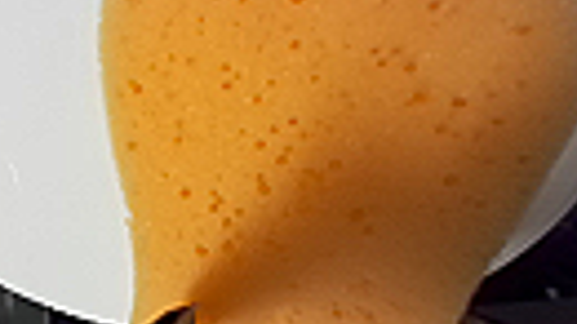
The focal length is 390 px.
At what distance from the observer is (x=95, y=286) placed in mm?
232

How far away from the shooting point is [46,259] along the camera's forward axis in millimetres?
237

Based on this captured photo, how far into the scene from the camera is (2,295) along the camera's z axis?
808 mm

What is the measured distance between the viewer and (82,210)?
22.1cm

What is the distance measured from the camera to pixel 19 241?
240 mm

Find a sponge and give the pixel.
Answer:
[335, 144]

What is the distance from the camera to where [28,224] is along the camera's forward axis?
0.234 meters

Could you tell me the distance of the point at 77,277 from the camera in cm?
23.4
